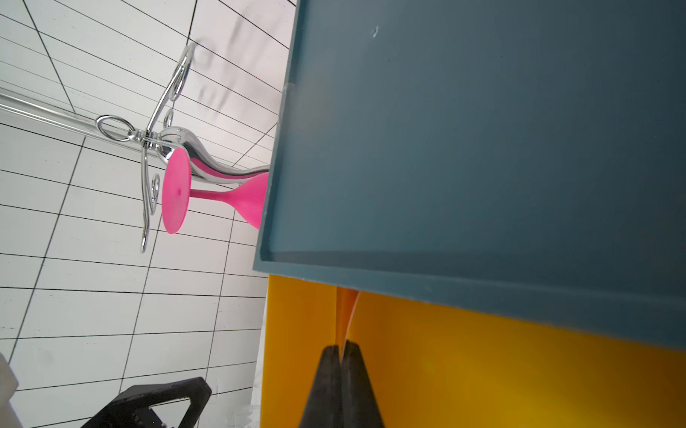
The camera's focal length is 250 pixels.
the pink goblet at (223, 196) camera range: 26.8 centimeters.
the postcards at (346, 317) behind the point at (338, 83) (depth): 4.7 centimeters.
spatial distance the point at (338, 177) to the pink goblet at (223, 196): 21.0 centimeters.
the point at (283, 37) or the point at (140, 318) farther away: The point at (140, 318).
